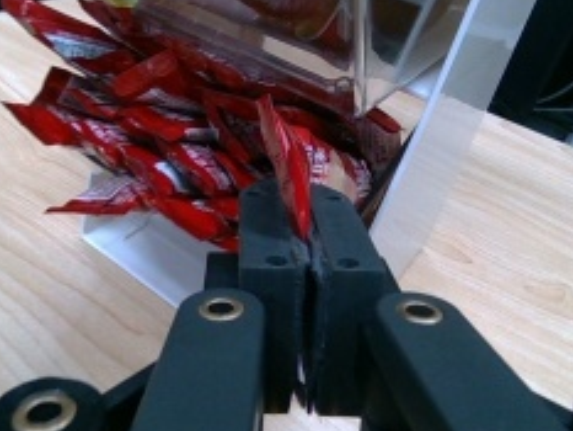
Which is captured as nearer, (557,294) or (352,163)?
(352,163)

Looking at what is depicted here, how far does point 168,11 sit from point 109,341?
0.142 meters

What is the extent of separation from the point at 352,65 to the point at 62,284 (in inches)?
7.18

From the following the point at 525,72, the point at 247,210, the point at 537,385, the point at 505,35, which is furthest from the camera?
the point at 525,72

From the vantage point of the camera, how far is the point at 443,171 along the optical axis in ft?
0.772

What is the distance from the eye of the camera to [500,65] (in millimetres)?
221

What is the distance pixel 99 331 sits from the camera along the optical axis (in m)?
0.228

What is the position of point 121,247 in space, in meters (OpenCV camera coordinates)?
(-0.083, 0.016, 0.264)

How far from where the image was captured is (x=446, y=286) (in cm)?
28.3

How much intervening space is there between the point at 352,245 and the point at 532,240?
0.888ft

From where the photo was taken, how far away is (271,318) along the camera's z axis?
0.271ft

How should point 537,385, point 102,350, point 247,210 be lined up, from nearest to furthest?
point 247,210 → point 102,350 → point 537,385

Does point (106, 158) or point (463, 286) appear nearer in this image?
point (106, 158)

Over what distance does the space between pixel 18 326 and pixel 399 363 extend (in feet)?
0.676

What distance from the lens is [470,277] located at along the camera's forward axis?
29.1 centimetres

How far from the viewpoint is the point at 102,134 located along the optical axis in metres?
0.177

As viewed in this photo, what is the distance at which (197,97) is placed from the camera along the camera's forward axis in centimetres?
16.8

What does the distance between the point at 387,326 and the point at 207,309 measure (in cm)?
2.4

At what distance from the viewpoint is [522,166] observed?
0.384m

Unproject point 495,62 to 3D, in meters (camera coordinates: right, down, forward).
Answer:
(0.079, -0.058, 0.209)

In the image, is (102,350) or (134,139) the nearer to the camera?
(134,139)

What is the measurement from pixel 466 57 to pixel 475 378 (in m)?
0.127

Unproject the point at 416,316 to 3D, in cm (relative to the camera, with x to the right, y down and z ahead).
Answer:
(1.8, 1.4, 7.5)
